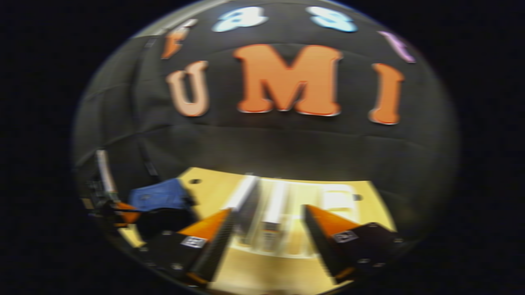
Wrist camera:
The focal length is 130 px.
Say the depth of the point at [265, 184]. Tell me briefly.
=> It's 0.415 m away.
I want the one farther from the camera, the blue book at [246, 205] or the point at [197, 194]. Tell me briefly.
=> That's the point at [197, 194].
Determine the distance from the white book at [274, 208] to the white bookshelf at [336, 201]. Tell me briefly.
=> About 0.198 m apart.
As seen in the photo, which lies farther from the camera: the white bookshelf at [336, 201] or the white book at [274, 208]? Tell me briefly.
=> The white bookshelf, it's more distant.
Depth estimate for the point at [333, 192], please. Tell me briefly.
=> About 0.331 m from the camera.
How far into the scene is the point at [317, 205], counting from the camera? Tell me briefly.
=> Approximately 0.338 m.
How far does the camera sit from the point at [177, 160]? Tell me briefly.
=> 0.770 m from the camera.
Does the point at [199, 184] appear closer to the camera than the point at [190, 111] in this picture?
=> nope
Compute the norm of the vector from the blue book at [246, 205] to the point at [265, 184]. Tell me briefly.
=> roughly 0.148 m
